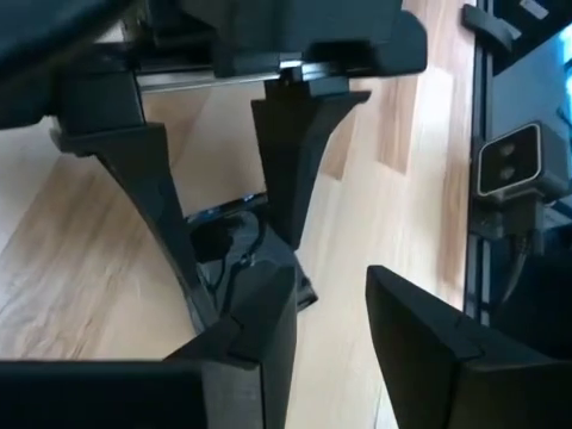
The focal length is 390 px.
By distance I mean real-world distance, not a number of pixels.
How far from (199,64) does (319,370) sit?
145 millimetres

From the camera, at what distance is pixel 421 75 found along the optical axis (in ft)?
0.948

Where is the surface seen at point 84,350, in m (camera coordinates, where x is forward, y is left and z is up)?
(0.152, 0.079, -0.053)

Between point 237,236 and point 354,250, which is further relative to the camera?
point 354,250

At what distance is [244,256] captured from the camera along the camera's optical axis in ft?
0.609

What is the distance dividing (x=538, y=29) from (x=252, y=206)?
0.615 metres

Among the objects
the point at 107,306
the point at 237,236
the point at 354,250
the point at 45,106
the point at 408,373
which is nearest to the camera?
the point at 408,373

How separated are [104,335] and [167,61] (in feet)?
0.356

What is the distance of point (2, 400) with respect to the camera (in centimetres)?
3.7

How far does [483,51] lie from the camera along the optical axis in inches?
13.17

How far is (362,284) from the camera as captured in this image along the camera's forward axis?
0.211m

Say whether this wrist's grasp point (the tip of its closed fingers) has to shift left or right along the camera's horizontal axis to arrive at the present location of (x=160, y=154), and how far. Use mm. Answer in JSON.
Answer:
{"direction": "left", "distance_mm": 56}

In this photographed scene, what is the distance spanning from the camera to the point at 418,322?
70 millimetres

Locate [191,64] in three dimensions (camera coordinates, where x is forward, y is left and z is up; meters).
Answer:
(0.139, 0.034, 0.053)

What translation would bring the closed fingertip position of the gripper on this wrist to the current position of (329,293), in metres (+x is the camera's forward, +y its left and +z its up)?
(0.092, -0.009, -0.021)

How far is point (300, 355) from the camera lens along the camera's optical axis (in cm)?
18.5

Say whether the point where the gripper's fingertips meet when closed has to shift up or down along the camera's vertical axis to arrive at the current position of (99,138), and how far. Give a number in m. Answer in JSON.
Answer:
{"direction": "up", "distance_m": 0.042}

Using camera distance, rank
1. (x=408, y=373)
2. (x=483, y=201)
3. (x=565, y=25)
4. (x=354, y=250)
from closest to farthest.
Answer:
(x=408, y=373), (x=354, y=250), (x=483, y=201), (x=565, y=25)

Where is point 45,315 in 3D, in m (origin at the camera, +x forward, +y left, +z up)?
(0.151, 0.093, -0.039)

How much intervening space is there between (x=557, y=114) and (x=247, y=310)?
252.6 cm

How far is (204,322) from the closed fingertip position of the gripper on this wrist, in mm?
80

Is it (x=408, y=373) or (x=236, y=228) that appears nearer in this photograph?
(x=408, y=373)

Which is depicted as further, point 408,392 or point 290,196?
point 290,196

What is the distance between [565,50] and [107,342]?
117.79 inches

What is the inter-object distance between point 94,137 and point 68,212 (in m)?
0.067

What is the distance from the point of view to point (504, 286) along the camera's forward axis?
239mm

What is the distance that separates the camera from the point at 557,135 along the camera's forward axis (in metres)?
0.238
